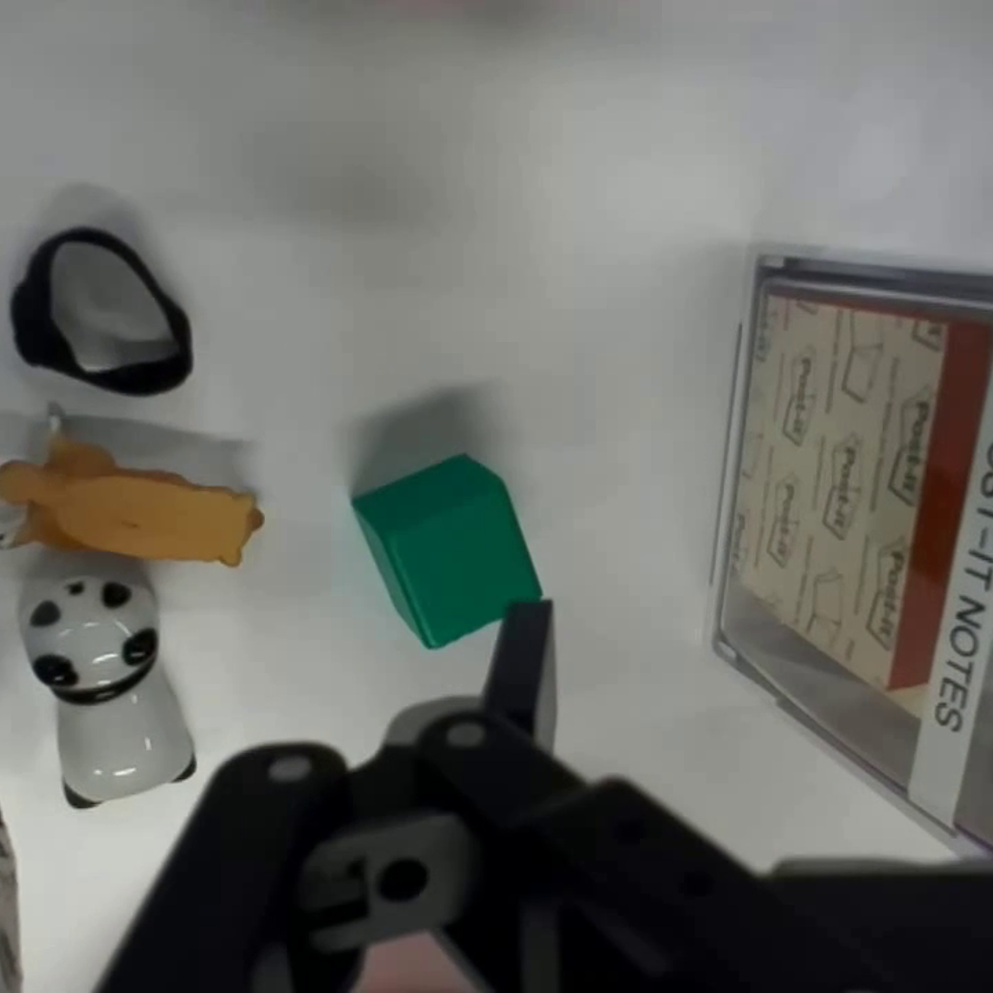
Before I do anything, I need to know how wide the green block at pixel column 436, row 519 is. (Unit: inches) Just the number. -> 1.3
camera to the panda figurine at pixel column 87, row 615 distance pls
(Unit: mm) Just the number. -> 199
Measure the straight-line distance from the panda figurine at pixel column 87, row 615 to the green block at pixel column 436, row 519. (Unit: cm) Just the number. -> 7.0
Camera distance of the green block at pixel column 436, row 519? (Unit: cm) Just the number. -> 21.9
